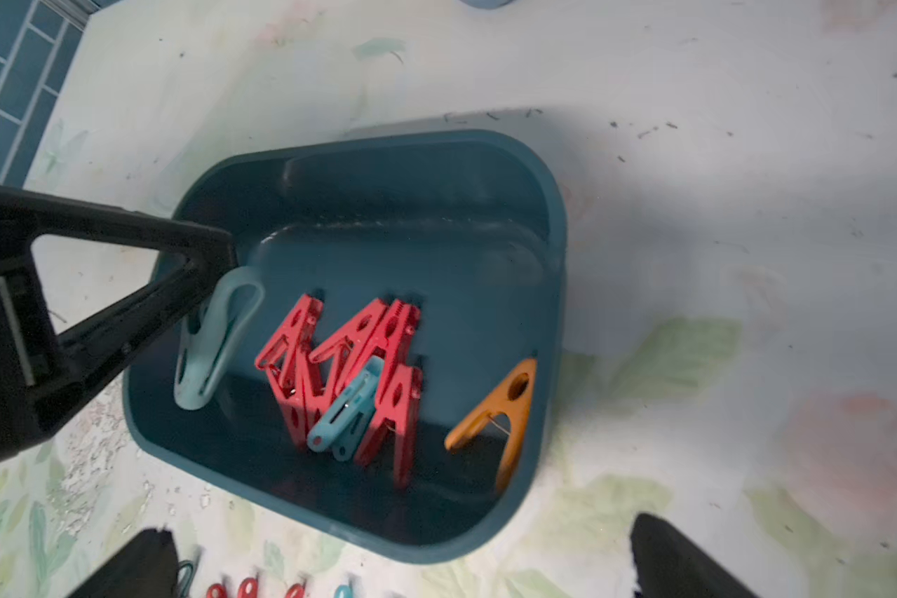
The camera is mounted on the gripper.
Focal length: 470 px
Counting only the direction the gripper points, the pale teal clothespin located at column 339, row 431 is ahead of the jaw tips by 13 centimetres.
For the fingers to line up with the pale teal clothespin located at column 339, row 431, the hand should shift 3 centimetres left.
Seen from the wrist camera, the orange clothespin located at column 507, row 402 is offset from the fingertips by 5 centimetres right.
Measured along the approach axis, the fingertips are short of the orange clothespin located at column 507, row 402 by 11 centimetres.
